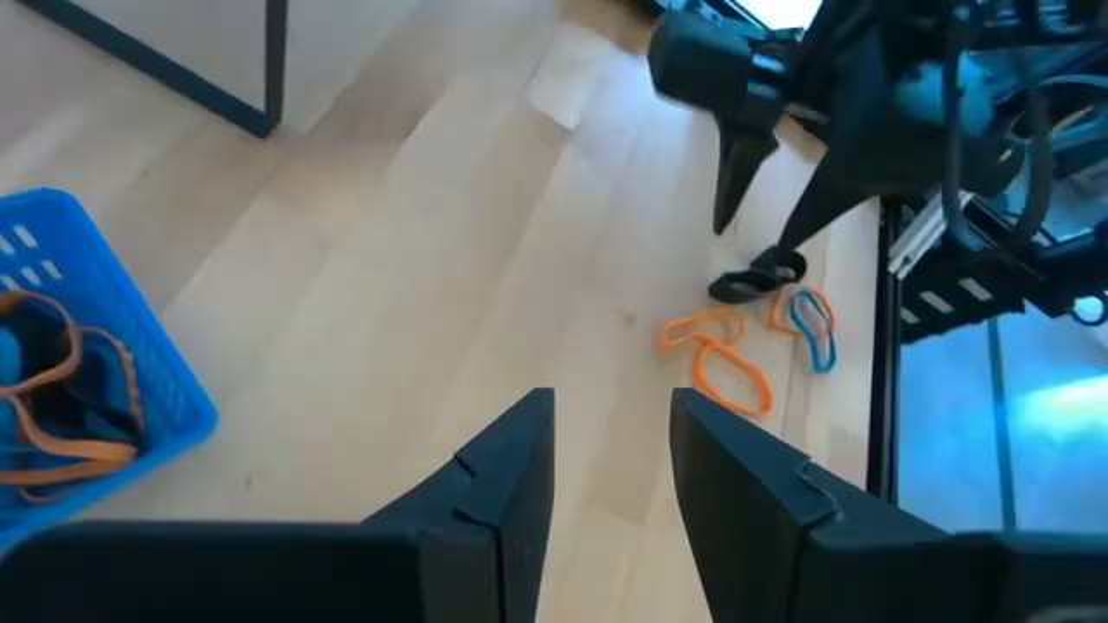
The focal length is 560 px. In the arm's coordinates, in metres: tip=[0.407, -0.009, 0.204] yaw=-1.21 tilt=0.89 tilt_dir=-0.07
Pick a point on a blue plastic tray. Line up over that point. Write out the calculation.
Blue plastic tray: at (59, 262)
Spot straight below the gripper: (390, 512)
Offset right in the picture ~ -0.154 m
Offset up in the picture ~ 0.091 m
Picture right, in the arm's axes = (cos(yaw), sin(yaw)) = (cos(-1.21), sin(-1.21)) = (0.353, -0.936)
Picture up, in the arm's axes = (-sin(yaw), cos(yaw)) = (0.936, 0.353)
Move = offset right * picture right + offset up * picture up = -0.154 * (0.353, -0.936) + 0.091 * (0.936, 0.353) = (0.031, 0.176) m
Target = tip + move = (0.407, -0.009) + (0.031, 0.176) = (0.438, 0.167) m
Length of the move = sqrt(0.031**2 + 0.176**2) = 0.179 m
Lined up already (within 0.02 m)? 0.179 >= 0.02, so no
